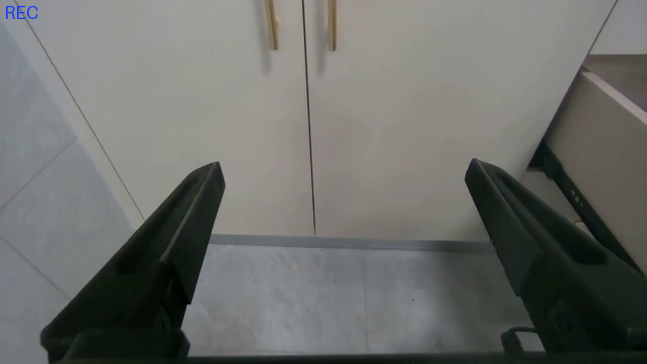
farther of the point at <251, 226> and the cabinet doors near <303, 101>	point at <251, 226>
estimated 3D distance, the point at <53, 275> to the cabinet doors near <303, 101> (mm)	531
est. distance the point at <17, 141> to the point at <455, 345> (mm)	875
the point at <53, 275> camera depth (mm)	563
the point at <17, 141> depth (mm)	491
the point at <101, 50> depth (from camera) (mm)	482
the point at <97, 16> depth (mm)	449
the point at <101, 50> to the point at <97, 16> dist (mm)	49
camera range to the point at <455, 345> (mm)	686
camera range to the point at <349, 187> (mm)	652
